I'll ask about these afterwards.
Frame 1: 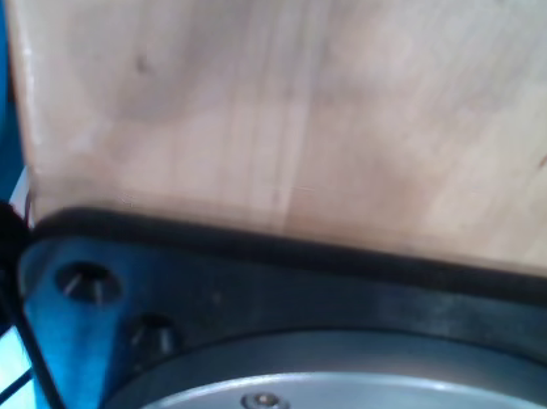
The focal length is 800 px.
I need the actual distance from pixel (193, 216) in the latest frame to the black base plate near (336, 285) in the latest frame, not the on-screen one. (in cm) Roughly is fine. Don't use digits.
Three centimetres
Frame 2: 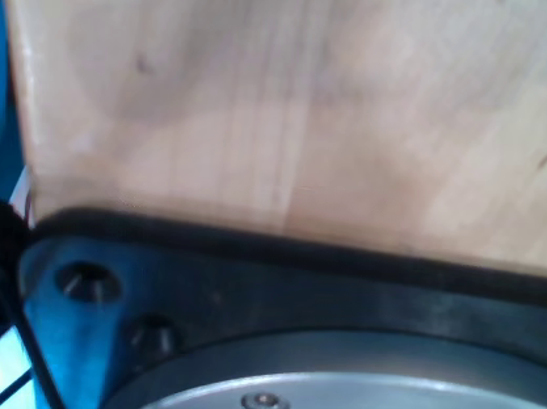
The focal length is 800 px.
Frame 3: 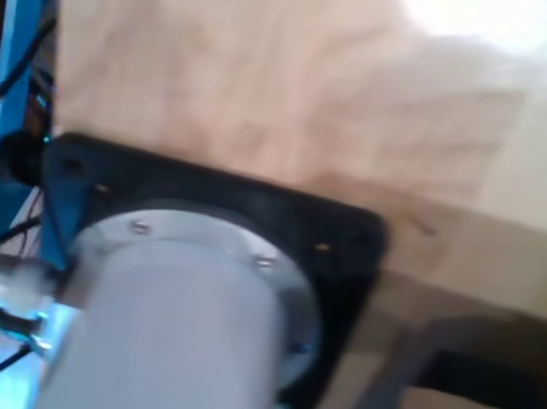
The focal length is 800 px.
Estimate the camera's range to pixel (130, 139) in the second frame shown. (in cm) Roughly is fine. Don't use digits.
Twelve centimetres
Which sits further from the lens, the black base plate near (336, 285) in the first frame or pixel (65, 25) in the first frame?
The black base plate near (336, 285) in the first frame
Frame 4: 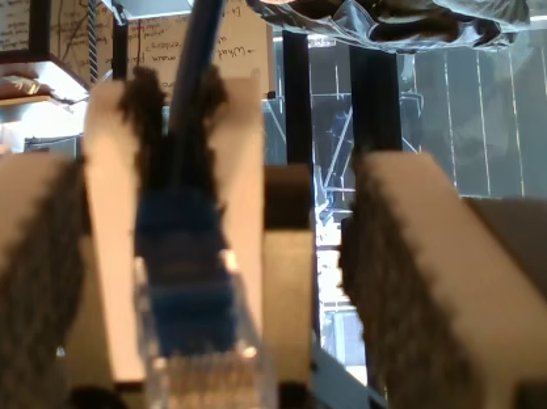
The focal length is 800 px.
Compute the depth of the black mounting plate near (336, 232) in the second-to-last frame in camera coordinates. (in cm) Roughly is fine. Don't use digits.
Thirty-three centimetres
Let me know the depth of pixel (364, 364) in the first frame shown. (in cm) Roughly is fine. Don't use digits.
Thirteen centimetres
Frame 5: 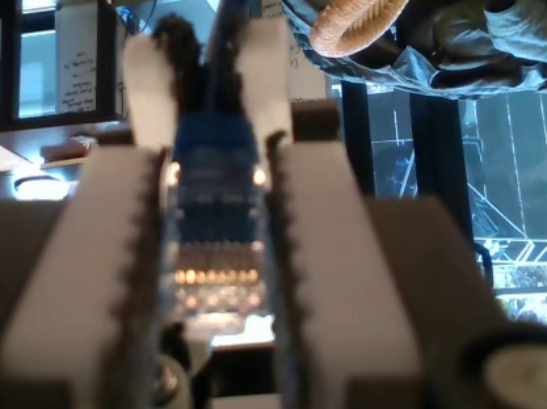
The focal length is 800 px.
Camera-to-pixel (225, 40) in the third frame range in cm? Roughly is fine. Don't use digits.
Twenty-nine centimetres
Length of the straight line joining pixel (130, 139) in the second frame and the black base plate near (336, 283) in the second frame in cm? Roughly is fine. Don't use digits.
Four centimetres
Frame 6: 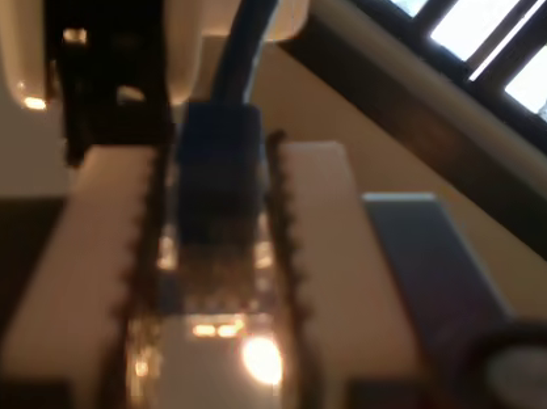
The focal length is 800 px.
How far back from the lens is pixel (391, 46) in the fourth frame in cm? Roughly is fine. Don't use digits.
One hundred eighty-three centimetres
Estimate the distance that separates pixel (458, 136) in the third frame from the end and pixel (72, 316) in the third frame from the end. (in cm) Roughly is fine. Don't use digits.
Two hundred ninety-six centimetres
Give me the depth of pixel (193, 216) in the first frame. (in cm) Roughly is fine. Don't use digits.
Thirteen centimetres
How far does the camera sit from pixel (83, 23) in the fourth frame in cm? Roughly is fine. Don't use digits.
One hundred ninety-six centimetres
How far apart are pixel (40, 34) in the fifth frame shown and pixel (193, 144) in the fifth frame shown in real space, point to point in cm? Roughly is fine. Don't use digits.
Two hundred thirty-five centimetres
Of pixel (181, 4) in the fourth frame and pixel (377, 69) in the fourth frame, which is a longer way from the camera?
Pixel (377, 69) in the fourth frame
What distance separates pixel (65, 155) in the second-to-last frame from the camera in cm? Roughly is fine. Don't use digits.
One hundred seventy-two centimetres
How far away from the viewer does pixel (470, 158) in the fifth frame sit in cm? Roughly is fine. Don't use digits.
Two hundred eighty-one centimetres
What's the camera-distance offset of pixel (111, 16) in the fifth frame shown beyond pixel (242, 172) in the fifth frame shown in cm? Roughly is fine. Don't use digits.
One hundred fifty-two centimetres
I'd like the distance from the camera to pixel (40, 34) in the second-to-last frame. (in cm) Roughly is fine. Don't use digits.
Two hundred thirty-one centimetres
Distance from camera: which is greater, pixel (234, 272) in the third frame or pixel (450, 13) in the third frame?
Pixel (234, 272) in the third frame
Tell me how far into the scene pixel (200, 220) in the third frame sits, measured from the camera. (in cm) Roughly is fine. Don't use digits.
Thirty-two centimetres
